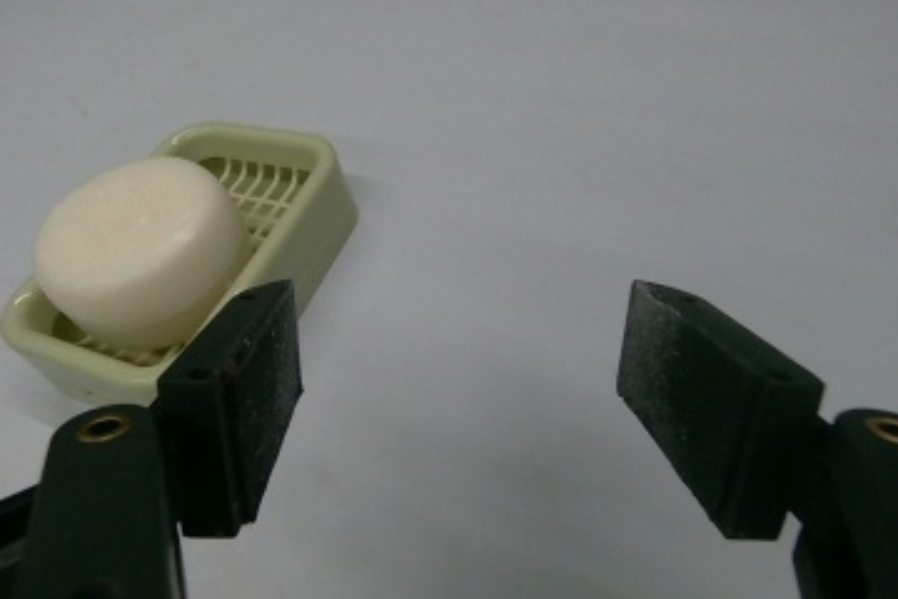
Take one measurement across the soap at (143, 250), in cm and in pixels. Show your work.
Actual size ~ 6.2 cm
Endpoints: (72, 322), (215, 179)
Apparent size = sqrt((215 - 72)**2 + (322 - 179)**2) = 202 px
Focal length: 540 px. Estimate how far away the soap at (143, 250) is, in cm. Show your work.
Depth = focal length * actual size / apparent size = 540 * 6.2 / 202 = 16.6 cm
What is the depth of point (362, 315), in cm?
20.2
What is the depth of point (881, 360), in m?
0.17
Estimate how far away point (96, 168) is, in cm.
28.6
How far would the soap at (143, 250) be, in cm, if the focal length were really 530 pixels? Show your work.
Depth = focal length * actual size / apparent size = 530 * 6.2 / 202 = 16.3 cm
